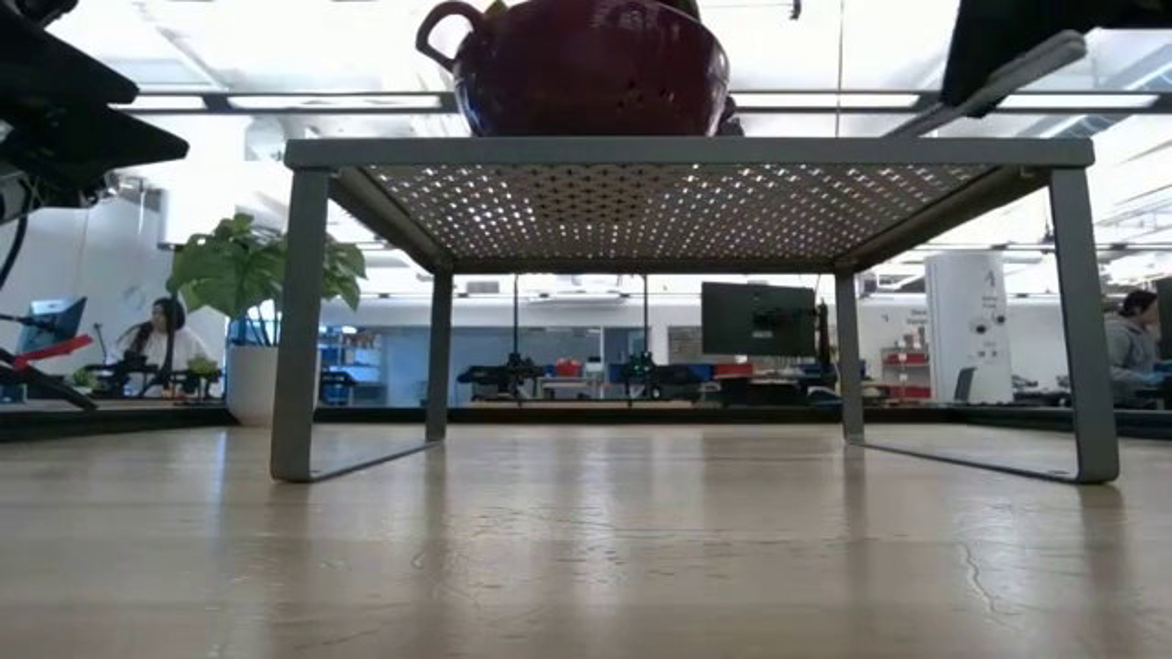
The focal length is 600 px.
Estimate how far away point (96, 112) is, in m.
0.365
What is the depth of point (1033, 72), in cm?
25.9
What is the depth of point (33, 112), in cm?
35.3
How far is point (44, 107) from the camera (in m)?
0.358
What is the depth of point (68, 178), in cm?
38.4
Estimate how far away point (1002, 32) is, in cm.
24.5
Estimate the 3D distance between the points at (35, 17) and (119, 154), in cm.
9.1
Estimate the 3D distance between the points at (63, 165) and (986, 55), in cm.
49.8
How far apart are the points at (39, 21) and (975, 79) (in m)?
0.518
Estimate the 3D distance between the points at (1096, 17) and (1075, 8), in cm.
0.9
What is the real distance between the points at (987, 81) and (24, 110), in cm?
51.2
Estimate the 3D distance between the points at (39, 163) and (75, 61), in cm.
11.7
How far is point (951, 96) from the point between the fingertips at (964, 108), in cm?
1.0
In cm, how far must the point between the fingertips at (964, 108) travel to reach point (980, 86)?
1.3
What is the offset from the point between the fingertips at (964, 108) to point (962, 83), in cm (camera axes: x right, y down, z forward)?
-0.6, -0.8, -0.9
